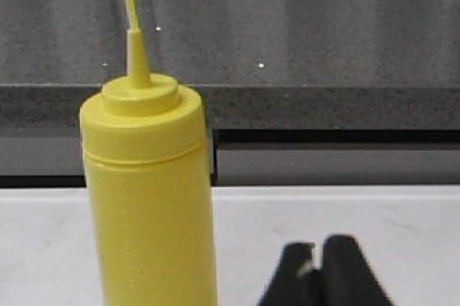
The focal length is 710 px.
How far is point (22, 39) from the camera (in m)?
0.68
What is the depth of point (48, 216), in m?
0.57
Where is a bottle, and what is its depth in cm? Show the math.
Pixel: (144, 132)
Opposite edges: (89, 191), (209, 179)
Apparent size = √((209 − 89)² + (191 − 179)²) = 121 px
True size ≈ 5.9 cm
Depth = focal length × true size / apparent size = 710 × 5.9 / 121 = 34.6 cm
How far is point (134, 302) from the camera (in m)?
0.37
